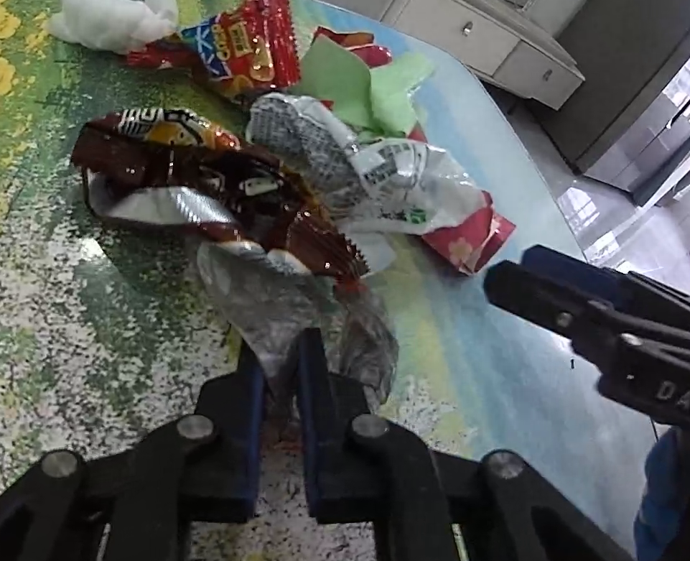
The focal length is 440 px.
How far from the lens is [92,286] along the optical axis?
0.400 feet

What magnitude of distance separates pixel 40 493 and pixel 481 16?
65.62 inches

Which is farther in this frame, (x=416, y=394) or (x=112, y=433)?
(x=416, y=394)

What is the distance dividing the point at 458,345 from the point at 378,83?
0.427ft

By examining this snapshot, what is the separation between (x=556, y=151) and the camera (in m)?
1.983

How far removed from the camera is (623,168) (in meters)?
2.026

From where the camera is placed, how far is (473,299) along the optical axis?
0.699 ft

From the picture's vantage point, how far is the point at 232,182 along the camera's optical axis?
125mm

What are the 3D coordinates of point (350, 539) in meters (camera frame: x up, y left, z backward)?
(-0.083, -0.004, -0.124)

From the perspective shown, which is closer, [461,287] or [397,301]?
[397,301]

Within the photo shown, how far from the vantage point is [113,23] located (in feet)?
0.508

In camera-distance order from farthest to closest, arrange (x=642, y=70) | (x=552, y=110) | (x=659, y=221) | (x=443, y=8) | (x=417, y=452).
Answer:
1. (x=659, y=221)
2. (x=552, y=110)
3. (x=642, y=70)
4. (x=443, y=8)
5. (x=417, y=452)

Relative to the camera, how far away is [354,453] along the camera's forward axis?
0.253 ft

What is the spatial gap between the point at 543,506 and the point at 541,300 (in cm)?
10.9

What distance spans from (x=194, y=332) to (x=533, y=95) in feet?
6.783

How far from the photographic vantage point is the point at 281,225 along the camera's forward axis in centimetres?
13.0

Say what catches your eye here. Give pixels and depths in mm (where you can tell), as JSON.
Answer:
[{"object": "brown snack wrapper", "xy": [203, 187], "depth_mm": 121}, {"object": "crinkled clear plastic wrapper", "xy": [289, 309]}, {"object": "white tissue", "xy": [110, 19], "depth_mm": 154}, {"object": "white printed wrapper", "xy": [347, 159], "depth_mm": 134}, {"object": "red snack bag", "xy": [253, 44], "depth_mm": 152}]

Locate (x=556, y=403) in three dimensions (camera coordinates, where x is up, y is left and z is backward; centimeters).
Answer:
(-6.7, -11.2, -20.8)
